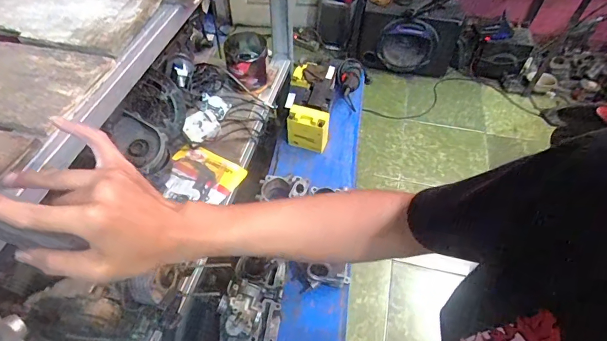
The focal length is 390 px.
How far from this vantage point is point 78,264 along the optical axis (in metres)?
0.293

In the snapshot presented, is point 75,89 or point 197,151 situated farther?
point 197,151

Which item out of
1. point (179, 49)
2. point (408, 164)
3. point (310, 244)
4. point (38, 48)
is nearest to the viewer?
point (310, 244)

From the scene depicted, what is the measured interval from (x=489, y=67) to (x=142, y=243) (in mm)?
1975

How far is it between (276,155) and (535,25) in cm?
151.2

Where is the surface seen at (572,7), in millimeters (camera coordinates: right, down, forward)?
(1260, -765, 1874)

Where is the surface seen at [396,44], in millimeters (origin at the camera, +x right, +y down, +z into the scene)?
(461, -628, 1952)

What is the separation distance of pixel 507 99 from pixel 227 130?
1446mm

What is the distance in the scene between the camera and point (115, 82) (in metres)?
0.519

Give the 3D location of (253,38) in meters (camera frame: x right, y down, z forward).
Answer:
(-0.168, -0.444, 1.291)

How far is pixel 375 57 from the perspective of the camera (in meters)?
2.025

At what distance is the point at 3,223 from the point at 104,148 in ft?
0.300

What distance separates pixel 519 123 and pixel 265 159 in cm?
129.8

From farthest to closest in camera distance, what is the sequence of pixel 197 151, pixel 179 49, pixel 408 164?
pixel 408 164, pixel 179 49, pixel 197 151

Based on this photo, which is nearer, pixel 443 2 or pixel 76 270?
pixel 76 270

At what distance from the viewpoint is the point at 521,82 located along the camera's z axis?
1.946 metres

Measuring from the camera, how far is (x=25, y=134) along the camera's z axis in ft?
1.395

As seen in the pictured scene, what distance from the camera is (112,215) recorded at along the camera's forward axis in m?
0.292

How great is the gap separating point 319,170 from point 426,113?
38.30 inches

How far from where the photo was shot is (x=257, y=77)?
1.280m

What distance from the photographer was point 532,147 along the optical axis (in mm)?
1764

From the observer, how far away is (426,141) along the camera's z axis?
72.00 inches

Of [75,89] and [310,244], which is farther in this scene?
[75,89]
